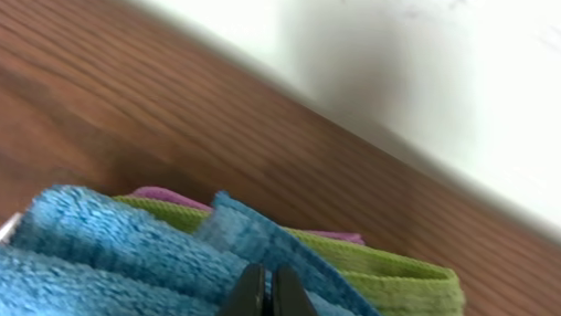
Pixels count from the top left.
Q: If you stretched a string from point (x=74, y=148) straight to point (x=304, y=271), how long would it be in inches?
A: around 6.0 inches
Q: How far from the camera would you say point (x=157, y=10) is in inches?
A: around 9.4 inches
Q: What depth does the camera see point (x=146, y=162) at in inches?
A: around 7.9 inches
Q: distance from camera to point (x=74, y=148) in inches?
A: around 7.7 inches
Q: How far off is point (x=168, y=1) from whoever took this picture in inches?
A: around 9.7 inches
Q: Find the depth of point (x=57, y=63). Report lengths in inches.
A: around 8.3 inches
